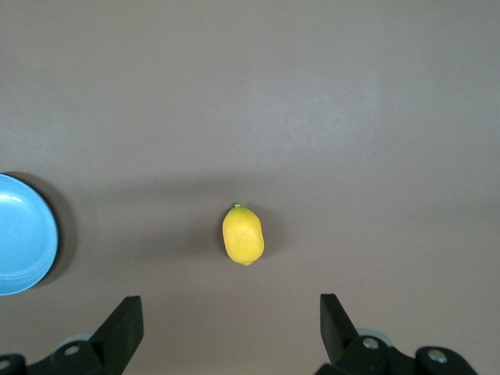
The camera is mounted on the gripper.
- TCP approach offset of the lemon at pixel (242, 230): 275 mm
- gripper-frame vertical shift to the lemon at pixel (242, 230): down by 32 mm
